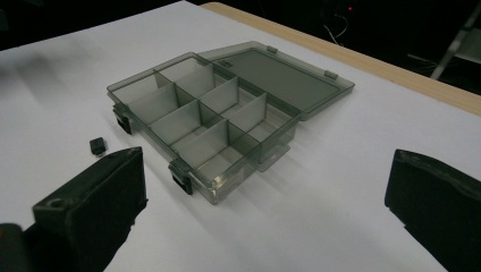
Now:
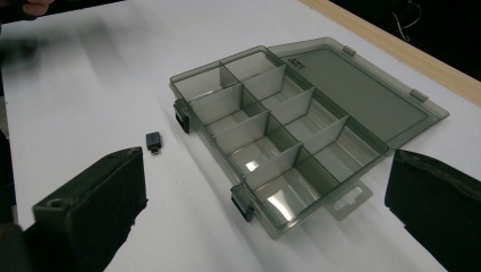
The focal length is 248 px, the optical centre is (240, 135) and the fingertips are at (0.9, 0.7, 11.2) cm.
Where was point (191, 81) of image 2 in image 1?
[128, 88]
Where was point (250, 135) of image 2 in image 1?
[186, 125]
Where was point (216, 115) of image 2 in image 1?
[155, 114]
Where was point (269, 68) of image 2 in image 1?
[200, 70]
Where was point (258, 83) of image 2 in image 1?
[189, 81]
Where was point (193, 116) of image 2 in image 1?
[131, 115]
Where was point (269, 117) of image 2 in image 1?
[200, 105]
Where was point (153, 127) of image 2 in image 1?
[96, 134]
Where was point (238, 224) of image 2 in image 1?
[181, 198]
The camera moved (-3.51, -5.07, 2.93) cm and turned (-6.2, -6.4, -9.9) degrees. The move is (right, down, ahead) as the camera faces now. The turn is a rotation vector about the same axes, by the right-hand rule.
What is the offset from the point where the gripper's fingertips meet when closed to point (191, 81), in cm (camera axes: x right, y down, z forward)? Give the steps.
In image 1: (128, 88)
Lens distortion: small
Without the rotation = (128, 88) rotated by (6.2, 6.4, 9.9) degrees = (169, 46)
Parallax in y = 46 - 81 = -35 px
Pixels from centre = 46 - 135 = -89 px
Depth = (focal length * move down - pixels from centre * move ahead) / parallax = (248 * (-5.07) - (-89) * 2.93) / (-35) = (-1257.36 - (-260.77)) / (-35) = -996.59 / (-35) = 28.5 cm
Right of the camera = (x - centre x) * depth / focal length = (191 - 240) * 28.5 / 248 = -5.6 cm
Down from the camera = (y - centre y) * depth / focal length = (81 - 135) * 28.5 / 248 = -6.2 cm
From the fingertips = (right, down, depth) - fingertips = (-5.6, -6.2, 28.5) - (0.9, 0.7, 11.2) = (-6.5, -6.9, 17.3) cm
Would closing now pinch that exact spot? no
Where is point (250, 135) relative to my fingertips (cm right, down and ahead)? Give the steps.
In image 1: (186, 125)
Lens distortion: small
Without the rotation = (186, 125) rotated by (6.2, 6.4, 9.9) degrees = (219, 92)
Parallax in y = 92 - 135 = -43 px
Pixels from centre = 92 - 135 = -43 px
Depth = (focal length * move down - pixels from centre * move ahead) / parallax = (248 * (-5.07) - (-43) * 2.93) / (-43) = (-1257.36 - (-125.99)) / (-43) = -1131.37 / (-43) = 26.3 cm
Right of the camera = (x - centre x) * depth / focal length = (250 - 240) * 26.3 / 248 = 1.1 cm
Down from the camera = (y - centre y) * depth / focal length = (135 - 135) * 26.3 / 248 = 0.0 cm
From the fingertips = (right, down, depth) - fingertips = (1.1, 0.0, 26.3) - (0.9, 0.7, 11.2) = (0.2, -0.7, 15.1) cm
Would closing now pinch that exact spot? no
